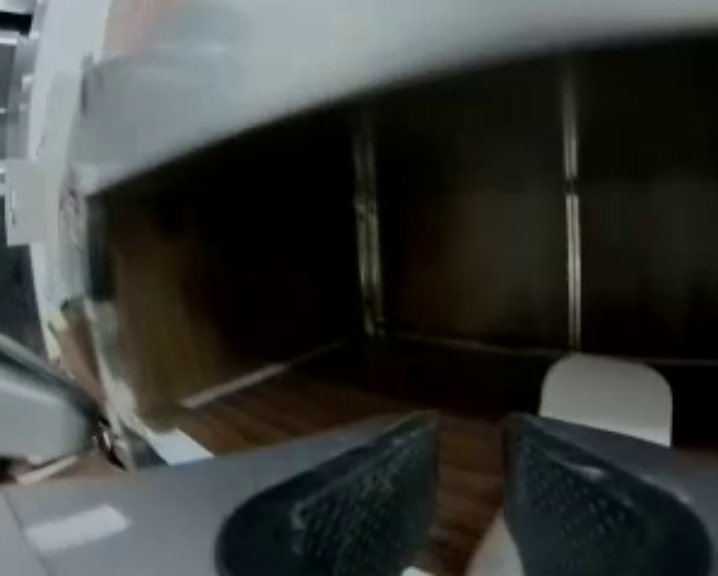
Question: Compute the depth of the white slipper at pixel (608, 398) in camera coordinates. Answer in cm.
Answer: approximately 25.5 centimeters

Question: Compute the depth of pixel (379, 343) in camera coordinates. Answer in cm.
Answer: approximately 62.3 centimeters

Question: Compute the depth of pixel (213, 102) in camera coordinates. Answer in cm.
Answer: approximately 14.1 centimeters

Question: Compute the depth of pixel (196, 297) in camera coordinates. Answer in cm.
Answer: approximately 44.8 centimeters

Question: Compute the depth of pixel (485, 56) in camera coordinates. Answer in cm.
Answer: approximately 7.3 centimeters

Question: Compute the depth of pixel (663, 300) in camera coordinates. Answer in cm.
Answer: approximately 36.0 centimeters

